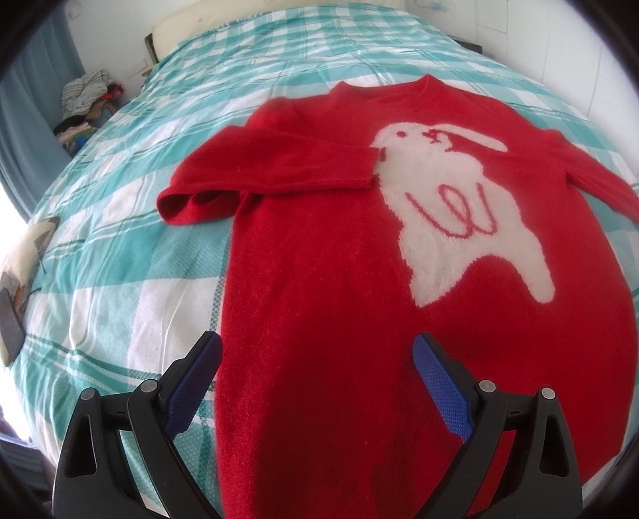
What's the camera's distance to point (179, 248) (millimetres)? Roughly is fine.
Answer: 185
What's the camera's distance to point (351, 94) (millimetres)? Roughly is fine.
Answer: 266
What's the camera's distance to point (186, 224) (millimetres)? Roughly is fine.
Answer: 199
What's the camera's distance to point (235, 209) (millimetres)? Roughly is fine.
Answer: 195
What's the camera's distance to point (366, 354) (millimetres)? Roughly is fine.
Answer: 114
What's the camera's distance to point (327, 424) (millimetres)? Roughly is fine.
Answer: 97
